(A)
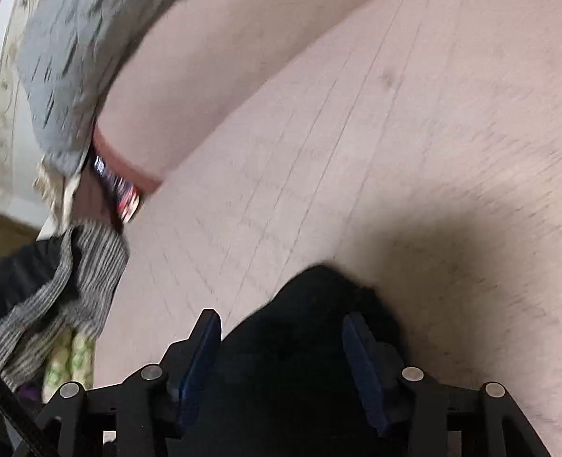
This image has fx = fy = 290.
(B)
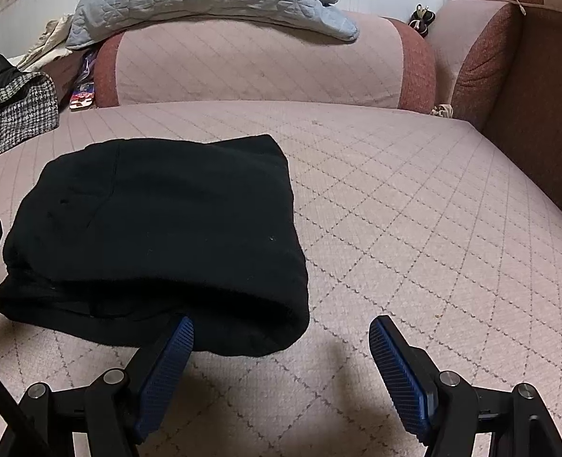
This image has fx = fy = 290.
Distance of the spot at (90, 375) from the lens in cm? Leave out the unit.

11.6

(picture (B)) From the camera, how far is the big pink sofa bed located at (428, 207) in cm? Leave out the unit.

25.4

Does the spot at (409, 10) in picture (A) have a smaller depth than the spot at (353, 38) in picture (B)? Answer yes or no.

yes

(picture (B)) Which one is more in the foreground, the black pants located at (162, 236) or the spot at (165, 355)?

spot at (165, 355)

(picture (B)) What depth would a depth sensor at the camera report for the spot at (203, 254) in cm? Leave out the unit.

12.7

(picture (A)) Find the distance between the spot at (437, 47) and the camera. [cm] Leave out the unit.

15.4

